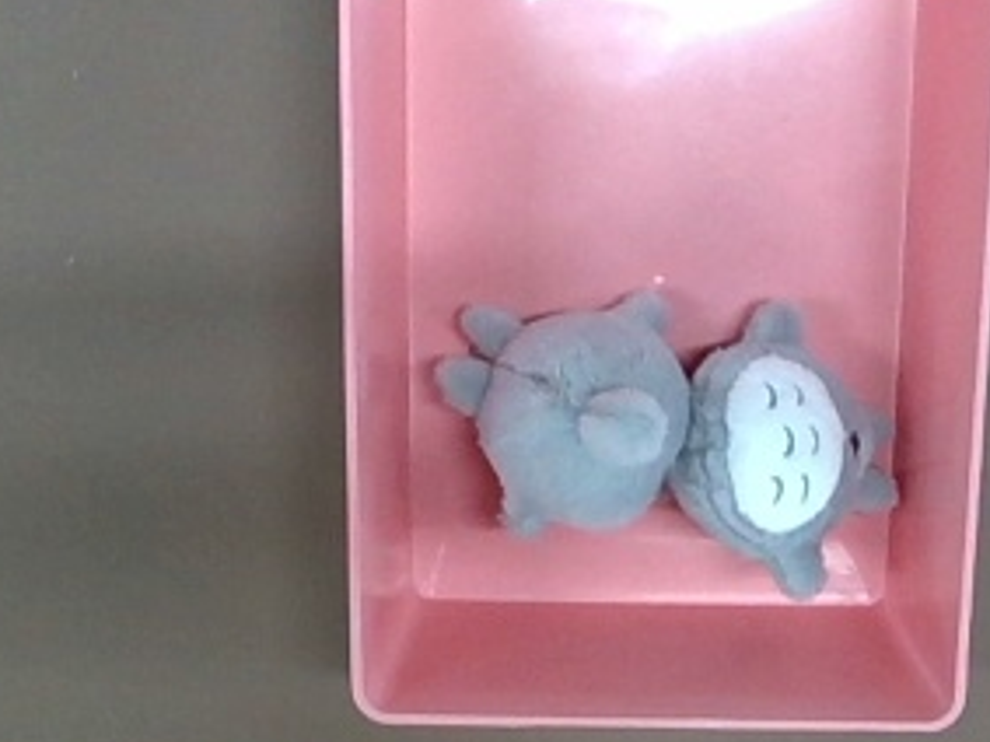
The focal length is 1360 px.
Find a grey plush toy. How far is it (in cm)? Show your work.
Location: (778, 463)
Endpoints: (696, 370), (853, 510)
Span in the image = sqrt((853 - 696)^2 + (510 - 370)^2) = 210 px
Physical span: about 8.6 cm
Depth = focal length * physical span / span in the image = 1360 * 8.6 / 210 = 55.7 cm
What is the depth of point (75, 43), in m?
0.587
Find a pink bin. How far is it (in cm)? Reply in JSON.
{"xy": [708, 96], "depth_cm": 58.6}
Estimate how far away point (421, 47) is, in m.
0.585
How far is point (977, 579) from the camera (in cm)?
62.4
